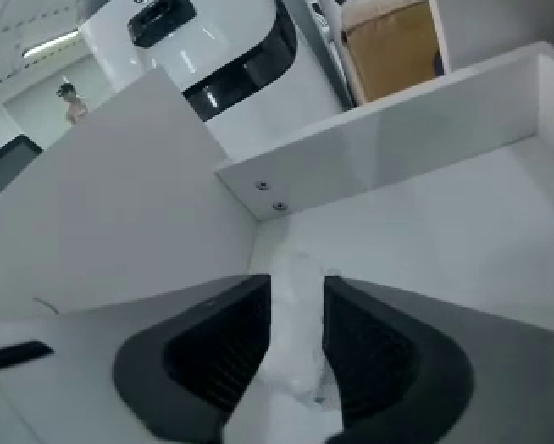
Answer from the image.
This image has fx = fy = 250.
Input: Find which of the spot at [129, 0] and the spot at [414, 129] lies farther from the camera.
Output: the spot at [129, 0]
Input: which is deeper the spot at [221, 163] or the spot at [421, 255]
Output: the spot at [221, 163]
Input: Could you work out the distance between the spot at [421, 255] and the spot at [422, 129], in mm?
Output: 91 millimetres
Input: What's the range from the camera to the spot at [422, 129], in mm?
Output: 159 millimetres
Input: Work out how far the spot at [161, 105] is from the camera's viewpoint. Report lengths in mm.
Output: 182 millimetres
